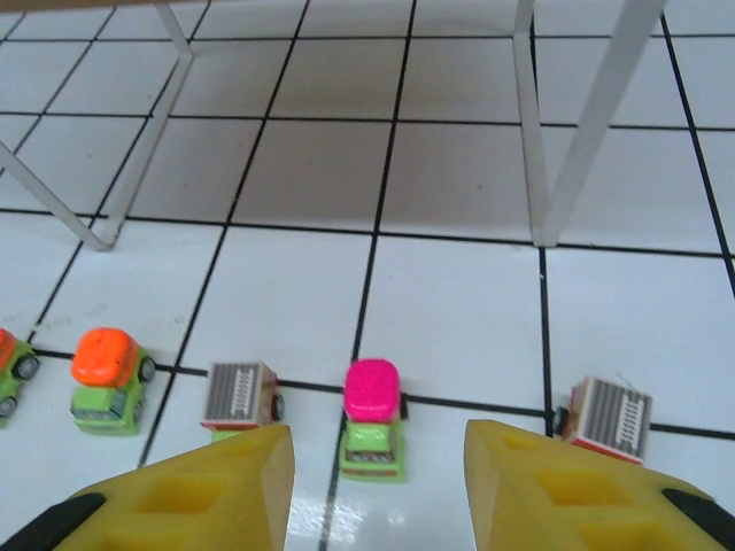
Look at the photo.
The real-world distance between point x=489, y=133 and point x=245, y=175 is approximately 17.4 centimeters.
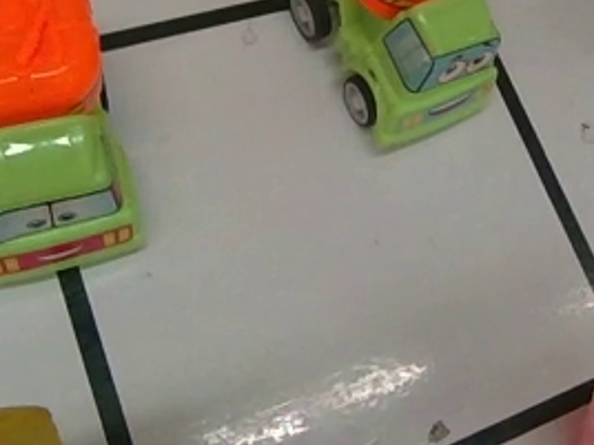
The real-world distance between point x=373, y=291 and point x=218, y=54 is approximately 5.9 centimeters.
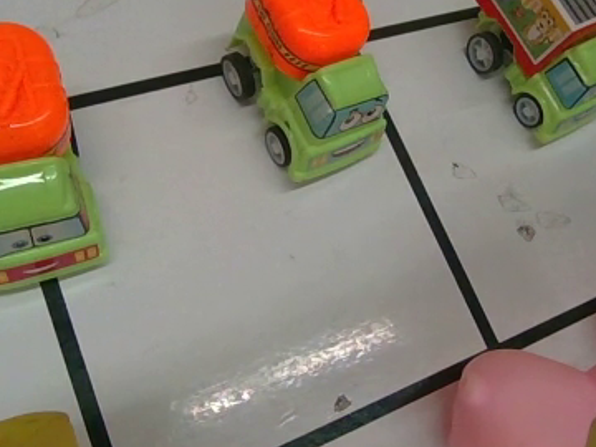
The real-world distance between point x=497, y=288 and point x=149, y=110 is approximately 10.6 centimeters.
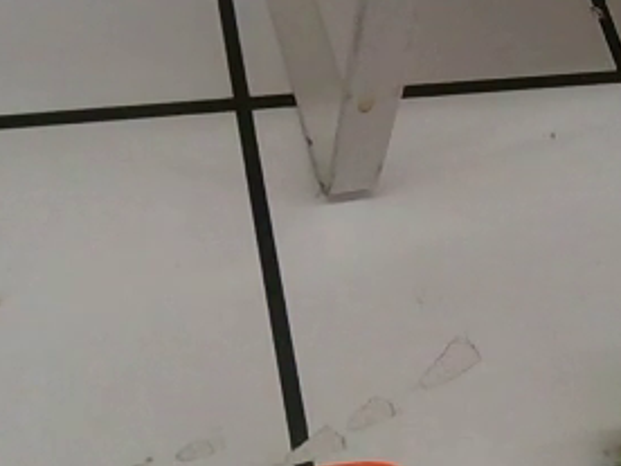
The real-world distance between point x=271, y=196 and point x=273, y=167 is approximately 0.8 centimeters.
